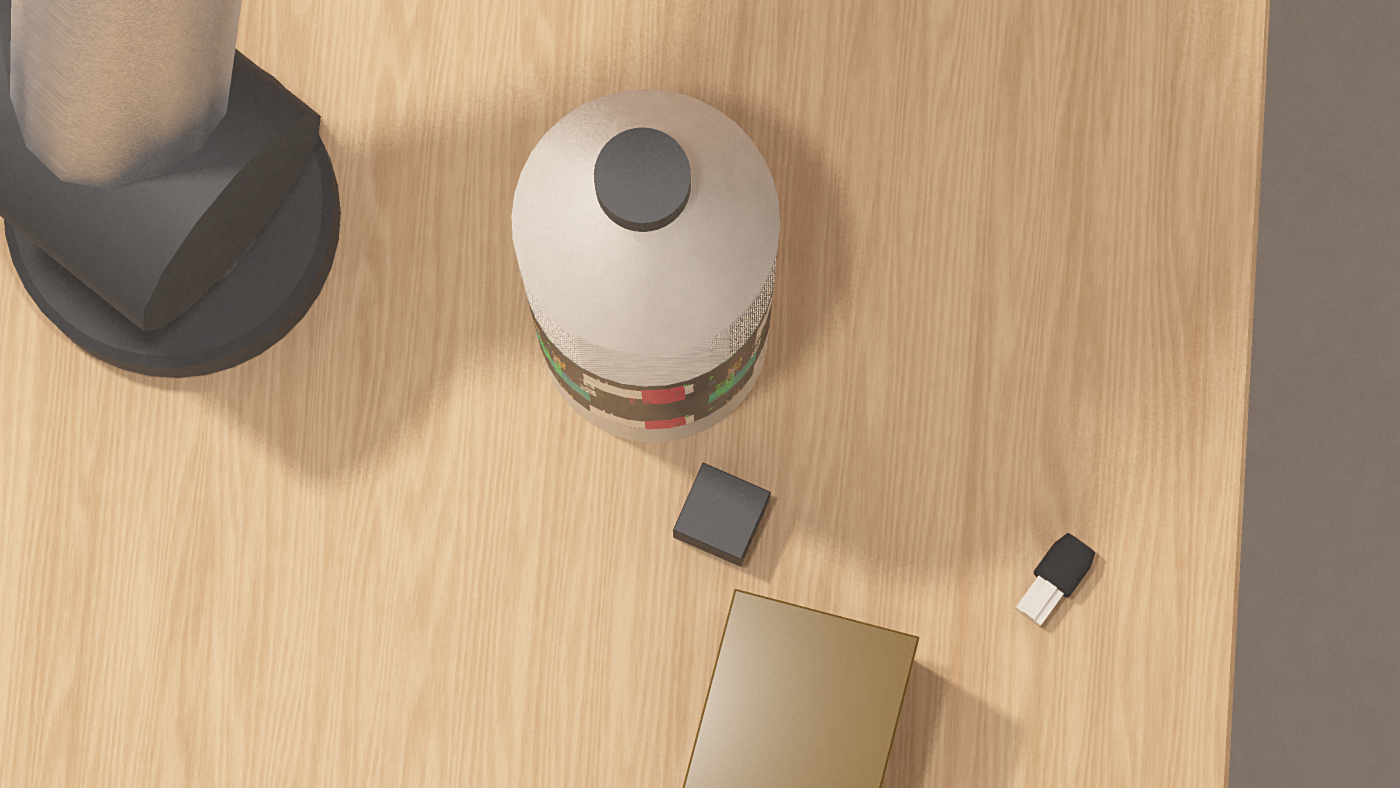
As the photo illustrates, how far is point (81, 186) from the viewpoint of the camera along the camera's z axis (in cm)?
136.4

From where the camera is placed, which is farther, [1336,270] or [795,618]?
[1336,270]

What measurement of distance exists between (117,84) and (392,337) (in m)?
0.303

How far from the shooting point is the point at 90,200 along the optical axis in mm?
1364

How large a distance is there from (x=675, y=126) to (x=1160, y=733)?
0.369 meters

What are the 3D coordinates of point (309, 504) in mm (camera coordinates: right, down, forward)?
(-149, 42, 1558)

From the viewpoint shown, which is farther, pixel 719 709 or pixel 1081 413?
pixel 1081 413

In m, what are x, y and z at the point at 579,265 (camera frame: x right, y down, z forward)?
(-0.039, -0.041, 1.306)

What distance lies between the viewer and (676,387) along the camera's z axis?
4.653ft

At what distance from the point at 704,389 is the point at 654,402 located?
0.018 meters

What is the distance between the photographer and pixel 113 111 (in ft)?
4.266

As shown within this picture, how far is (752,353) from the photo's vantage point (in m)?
1.463

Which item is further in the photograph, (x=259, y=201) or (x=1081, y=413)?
(x=1081, y=413)

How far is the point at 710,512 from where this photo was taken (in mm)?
1529

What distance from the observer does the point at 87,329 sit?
1.532 m

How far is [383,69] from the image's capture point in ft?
5.188

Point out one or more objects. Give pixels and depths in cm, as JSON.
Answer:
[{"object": "plug", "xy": [1056, 577], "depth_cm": 154.0}]

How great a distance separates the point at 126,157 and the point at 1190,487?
45.0 cm
